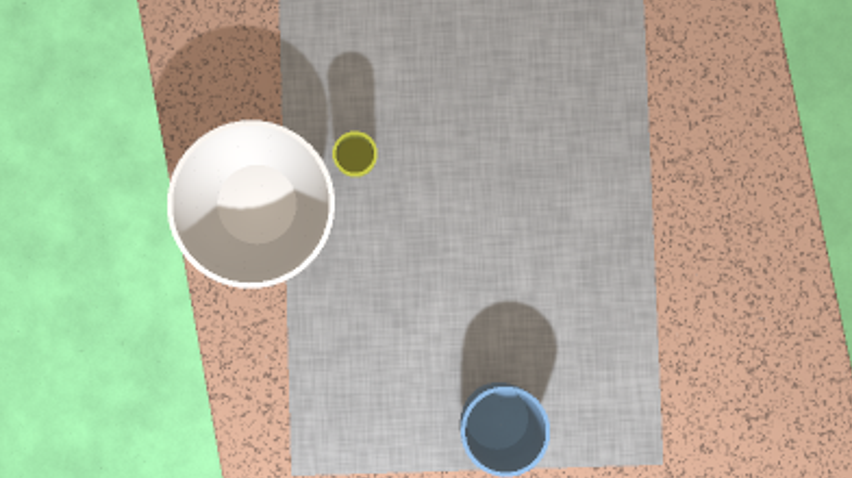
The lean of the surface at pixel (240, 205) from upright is 90°.
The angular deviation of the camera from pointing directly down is 3°.
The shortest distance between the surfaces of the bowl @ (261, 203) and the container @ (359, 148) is 0.9 cm.
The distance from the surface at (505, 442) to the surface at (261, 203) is 29.3 cm.
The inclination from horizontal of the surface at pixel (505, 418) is 0°.
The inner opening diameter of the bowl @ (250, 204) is 12.9 cm.
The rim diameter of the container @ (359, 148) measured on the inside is 3.2 cm.
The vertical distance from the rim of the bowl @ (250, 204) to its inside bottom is 6.4 cm.
